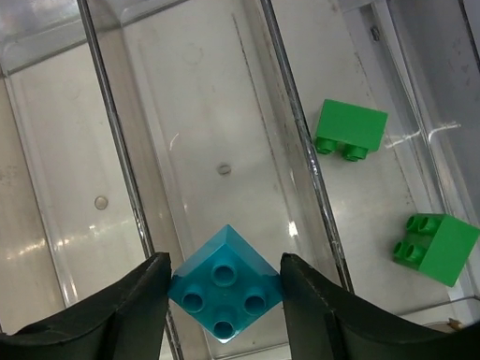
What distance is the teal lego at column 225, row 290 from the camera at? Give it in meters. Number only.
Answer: 0.137
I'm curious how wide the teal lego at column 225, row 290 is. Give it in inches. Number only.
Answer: 1.4
